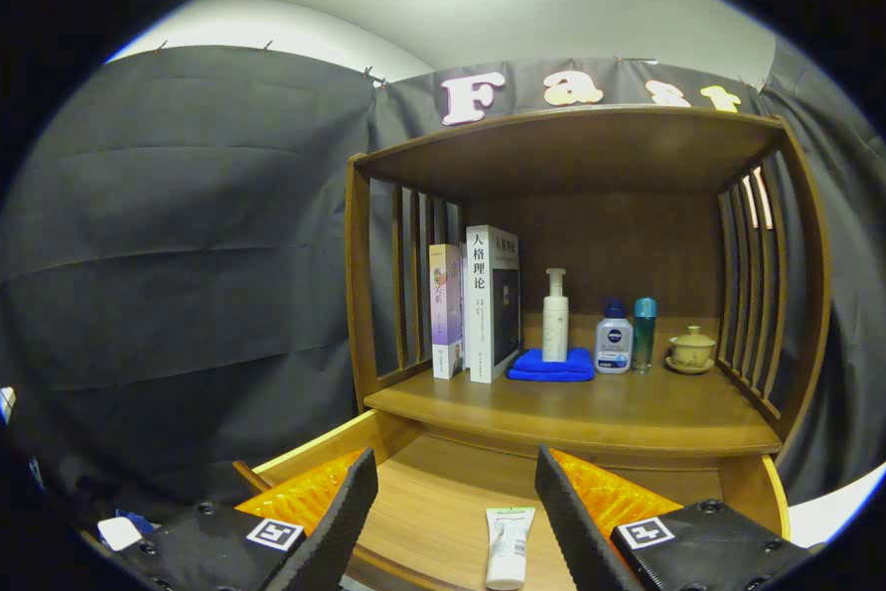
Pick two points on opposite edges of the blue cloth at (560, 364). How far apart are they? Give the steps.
Actual size: about 12.5 cm
Opposite edges: (512, 366), (592, 364)
Size in pixels = sqrt((592 - 512)^2 + (366 - 364)^2) = 80 px
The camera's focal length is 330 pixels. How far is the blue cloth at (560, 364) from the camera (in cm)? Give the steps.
Distance = focal length * actual size / size in pixels = 330 * 12.5 / 80 = 51.6 cm
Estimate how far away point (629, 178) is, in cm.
44.5
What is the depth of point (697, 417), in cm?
29.6
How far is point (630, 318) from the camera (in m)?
0.563
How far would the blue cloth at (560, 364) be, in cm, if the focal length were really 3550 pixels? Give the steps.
Distance = focal length * actual size / size in pixels = 3550 * 12.5 / 80 = 554.7 cm
